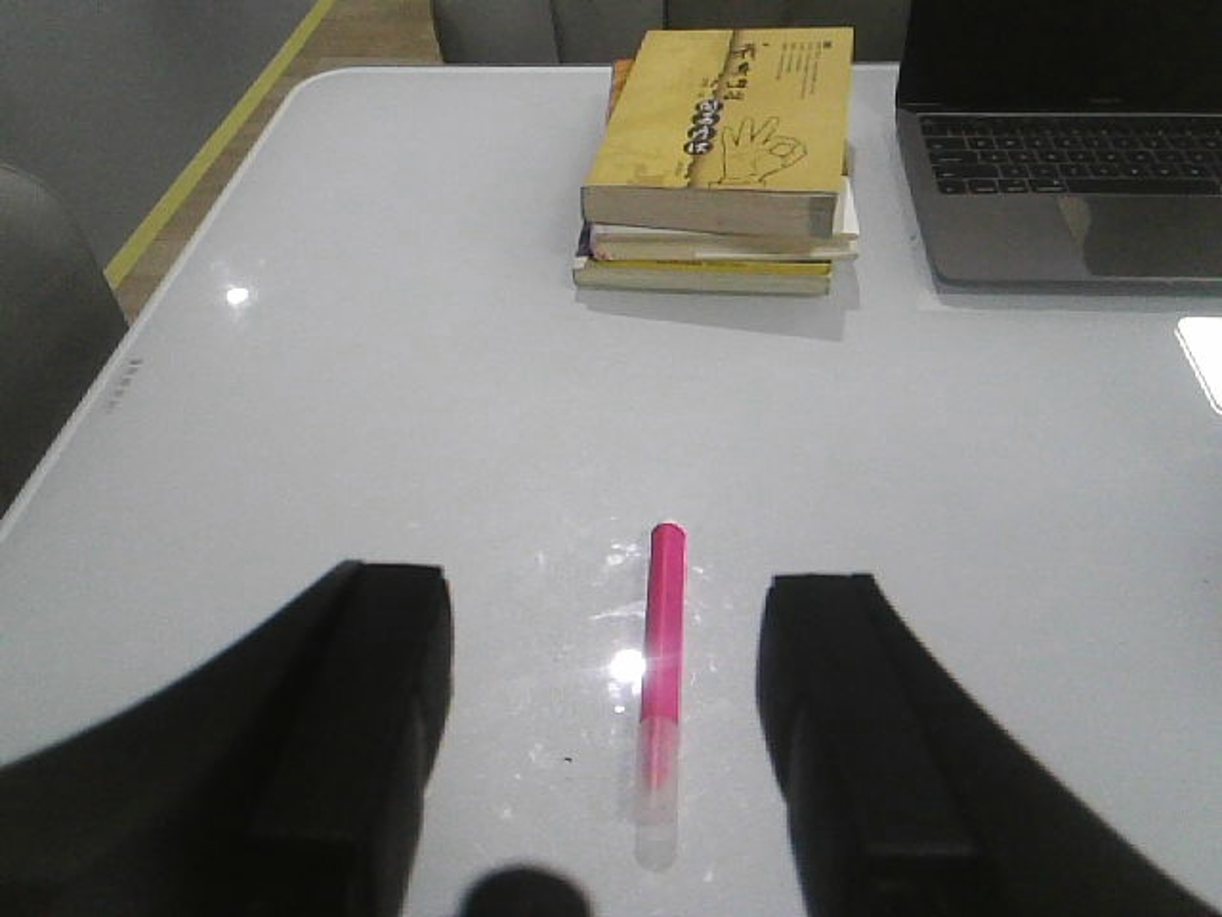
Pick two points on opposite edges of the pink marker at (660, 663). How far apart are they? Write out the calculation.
Actual size: about 14.0 cm
Edge pixels: (655, 868), (665, 522)
Size in pixels = sqrt((665 - 655)^2 + (868 - 522)^2) = 346 px
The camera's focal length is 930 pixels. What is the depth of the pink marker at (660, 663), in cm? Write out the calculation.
Depth = focal length * actual size / size in pixels = 930 * 14.0 / 346 = 37.6 cm
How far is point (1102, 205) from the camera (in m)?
0.591
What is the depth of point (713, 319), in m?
0.547
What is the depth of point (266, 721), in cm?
8.0
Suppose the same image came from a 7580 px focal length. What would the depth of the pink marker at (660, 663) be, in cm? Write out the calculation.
Depth = focal length * actual size / size in pixels = 7580 * 14.0 / 346 = 306.7 cm
